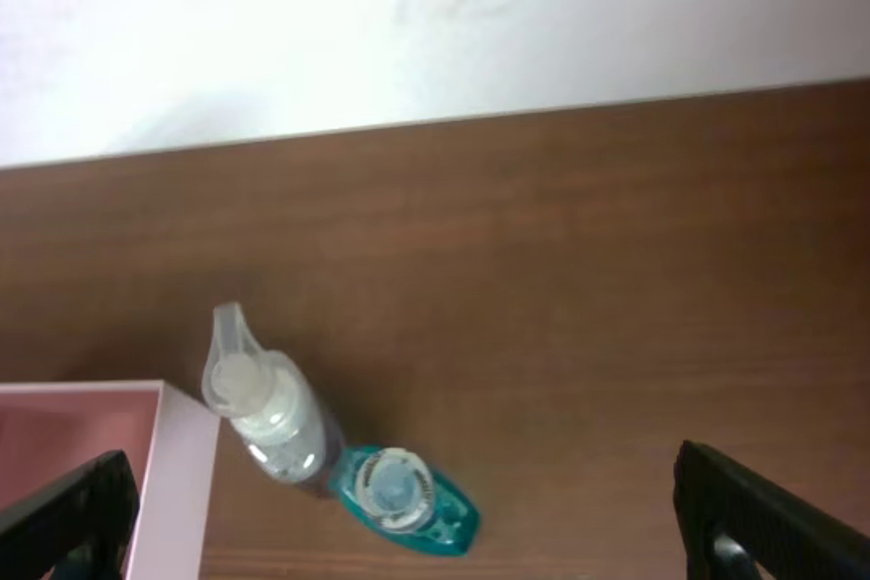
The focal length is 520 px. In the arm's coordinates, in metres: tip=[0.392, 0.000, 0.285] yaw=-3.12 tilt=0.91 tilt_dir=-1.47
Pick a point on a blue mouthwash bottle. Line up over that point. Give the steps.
Blue mouthwash bottle: at (398, 497)
Spot straight below the gripper: (420, 523)
Gap right in the image: about -0.008 m
Gap up in the image: about 0.009 m
Image right, in the arm's axes = (cos(yaw), sin(yaw)) = (cos(-3.12), sin(-3.12)) = (-1.000, -0.022)
Image up, in the arm's axes = (-sin(yaw), cos(yaw)) = (0.022, -1.000)
Move = gap right * image right + gap up * image up = -0.008 * (-1.000, -0.022) + 0.009 * (0.022, -1.000) = (0.008, -0.009) m
Target = tip + move = (0.392, 0.000) + (0.008, -0.009) = (0.400, -0.009) m
Length of the move = sqrt(0.008^2 + (-0.009)^2) = 0.012 m
Lined up before the move (within 0.02 m)? 0.012 < 0.02, so yes
